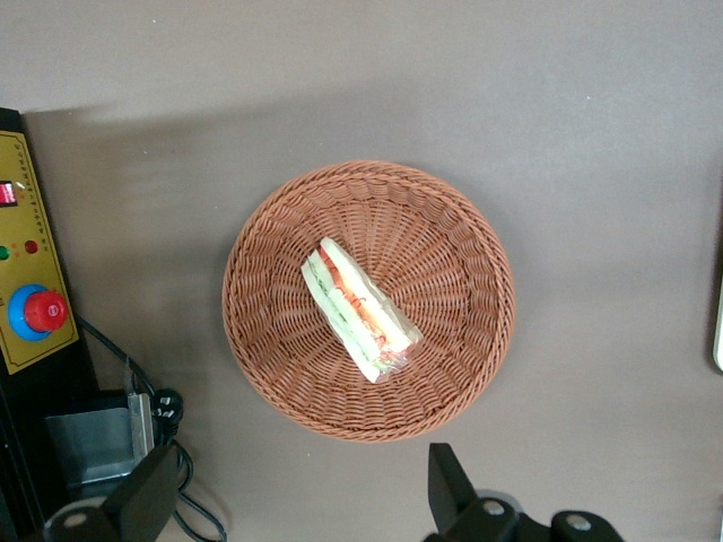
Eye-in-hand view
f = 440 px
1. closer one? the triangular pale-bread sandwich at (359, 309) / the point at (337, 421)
triangular pale-bread sandwich at (359, 309)
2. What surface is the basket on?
It is on a plain grey surface.
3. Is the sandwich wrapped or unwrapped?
The sandwich is wrapped in clear plastic.
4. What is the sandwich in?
A round woven basket
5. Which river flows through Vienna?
The Danube
